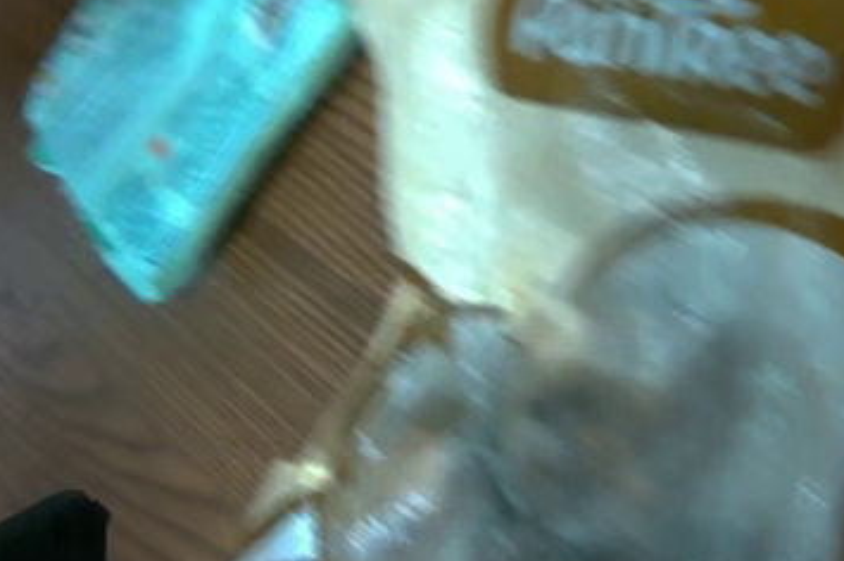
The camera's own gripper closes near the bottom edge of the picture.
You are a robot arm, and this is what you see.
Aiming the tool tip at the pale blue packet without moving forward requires 0.09m left and 0.03m up.
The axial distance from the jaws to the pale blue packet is 0.14m.
